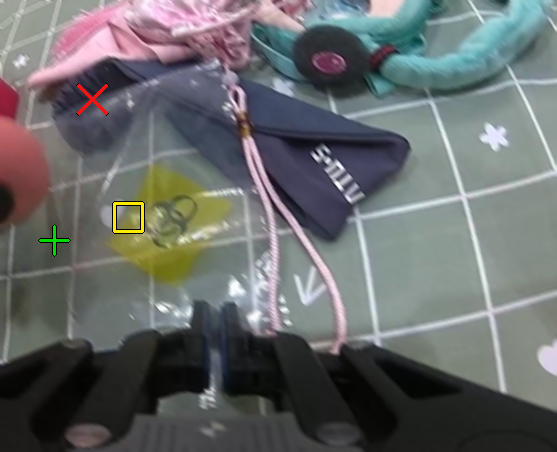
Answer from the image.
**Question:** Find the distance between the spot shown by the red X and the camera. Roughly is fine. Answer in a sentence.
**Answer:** The spot shown by the red X is at a depth of 215 mm.

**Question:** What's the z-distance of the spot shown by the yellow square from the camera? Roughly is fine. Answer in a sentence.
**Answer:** In camera coordinates, the spot shown by the yellow square has a depth of 199 mm.

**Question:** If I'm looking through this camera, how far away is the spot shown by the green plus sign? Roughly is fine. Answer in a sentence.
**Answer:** Seen from the camera, the spot shown by the green plus sign lies at a depth of 206 mm.

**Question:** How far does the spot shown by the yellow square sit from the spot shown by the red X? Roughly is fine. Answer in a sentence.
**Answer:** From the spot shown by the red X to the spot shown by the yellow square it is 76 mm.

